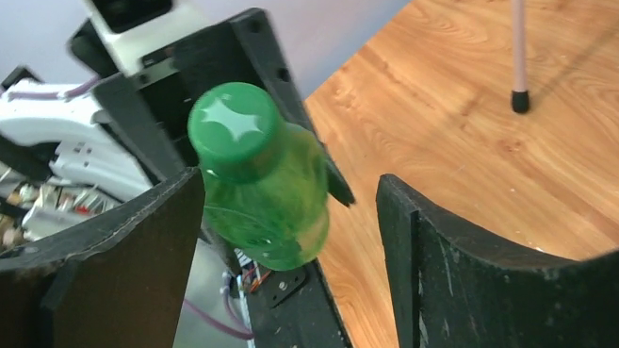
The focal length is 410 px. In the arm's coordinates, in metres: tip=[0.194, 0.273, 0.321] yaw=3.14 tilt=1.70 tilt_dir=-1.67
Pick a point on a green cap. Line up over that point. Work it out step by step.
Green cap: at (235, 122)
Where the gripper would land: (288, 177)
Offset right in the image ≈ 0.007 m (measured parallel to the ground, though from here the point appears left of the landing spot)
Offset up in the image ≈ -0.004 m
Image right, in the arm's axes = (cos(yaw), sin(yaw)) = (cos(3.14), sin(3.14)) = (-1.000, 0.002)
Image up, in the arm's axes = (-sin(yaw), cos(yaw)) = (-0.002, -1.000)
Move = offset right * image right + offset up * image up = 0.007 * (-1.000, 0.002) + (-0.004) * (-0.002, -1.000) = (-0.007, 0.004) m
New position = tip + move = (0.194, 0.273) + (-0.007, 0.004) = (0.187, 0.277) m
Length of the move = sqrt((-0.007)^2 + 0.004^2) = 0.008 m
Lined up to begin with (within 0.02 m)? 0.008 < 0.02, so yes
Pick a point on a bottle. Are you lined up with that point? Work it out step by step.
Bottle: at (260, 155)
Where the gripper would land: (288, 177)
Offset right in the image ≈ 0.009 m (measured parallel to the ground, though from here the point appears left of the landing spot)
Offset up in the image ≈ -0.011 m (measured parallel to the ground, though from here the point appears above the landing spot)
Image right, in the arm's axes = (cos(yaw), sin(yaw)) = (cos(3.14), sin(3.14)) = (-1.000, 0.002)
Image up, in the arm's axes = (-sin(yaw), cos(yaw)) = (-0.002, -1.000)
Move = offset right * image right + offset up * image up = 0.009 * (-1.000, 0.002) + (-0.011) * (-0.002, -1.000) = (-0.009, 0.011) m
New position = tip + move = (0.194, 0.273) + (-0.009, 0.011) = (0.185, 0.284) m
Length of the move = sqrt((-0.009)^2 + 0.011^2) = 0.014 m
Lined up (within 0.02 m)? 0.014 < 0.02, so yes
